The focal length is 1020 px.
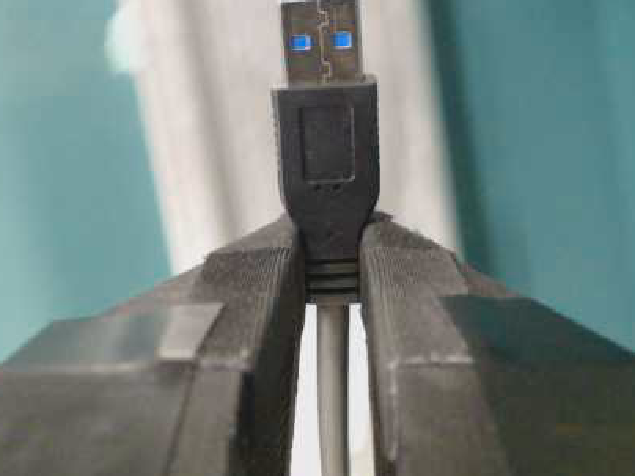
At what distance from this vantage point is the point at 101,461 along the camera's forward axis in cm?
6.8

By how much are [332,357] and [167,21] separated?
0.102m

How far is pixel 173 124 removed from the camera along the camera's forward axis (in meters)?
0.235

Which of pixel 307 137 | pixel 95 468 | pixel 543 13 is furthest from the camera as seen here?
pixel 543 13

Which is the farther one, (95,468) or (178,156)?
(178,156)

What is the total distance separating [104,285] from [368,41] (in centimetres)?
8.6

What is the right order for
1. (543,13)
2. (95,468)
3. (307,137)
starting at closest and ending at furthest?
(95,468) < (307,137) < (543,13)

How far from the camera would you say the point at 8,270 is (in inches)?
9.78

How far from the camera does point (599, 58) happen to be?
9.21 inches

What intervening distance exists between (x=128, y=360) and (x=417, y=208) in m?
0.161

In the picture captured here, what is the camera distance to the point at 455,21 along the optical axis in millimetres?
232

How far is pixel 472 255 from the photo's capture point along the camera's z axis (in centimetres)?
24.5

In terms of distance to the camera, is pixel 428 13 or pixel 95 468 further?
pixel 428 13

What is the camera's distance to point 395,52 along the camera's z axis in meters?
0.229

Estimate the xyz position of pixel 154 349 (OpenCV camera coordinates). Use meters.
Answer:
(-0.013, 0.009, 0.084)

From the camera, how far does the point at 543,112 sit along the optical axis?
23.7 centimetres

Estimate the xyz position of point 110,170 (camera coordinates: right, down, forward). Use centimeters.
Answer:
(-4.9, -1.6, 24.2)

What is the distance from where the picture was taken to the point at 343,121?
0.149 m

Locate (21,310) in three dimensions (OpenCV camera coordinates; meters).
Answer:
(-0.072, 0.017, 0.250)

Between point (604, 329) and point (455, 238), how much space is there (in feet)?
0.144

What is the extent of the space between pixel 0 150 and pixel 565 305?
0.458 ft

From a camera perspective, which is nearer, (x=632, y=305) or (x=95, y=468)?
(x=95, y=468)

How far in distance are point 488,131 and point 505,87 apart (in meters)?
0.011
